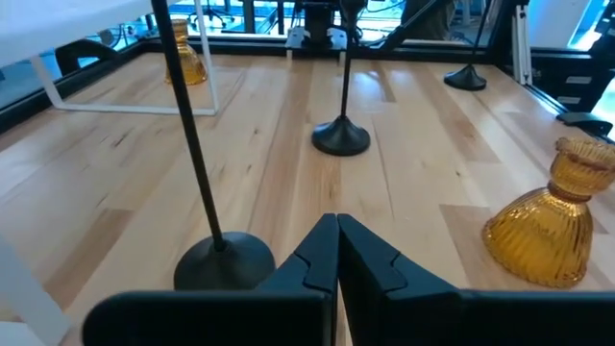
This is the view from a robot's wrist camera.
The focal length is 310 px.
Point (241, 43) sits 686mm from the camera.
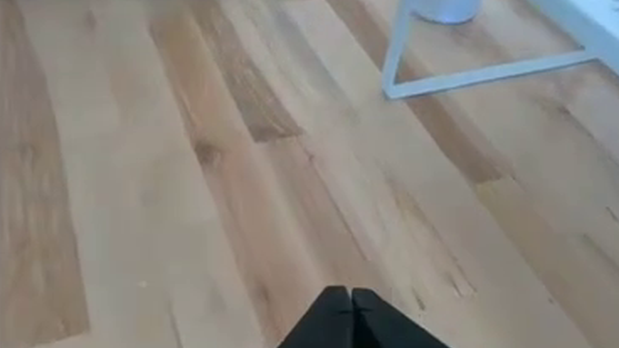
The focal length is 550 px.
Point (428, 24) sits 533mm from the camera.
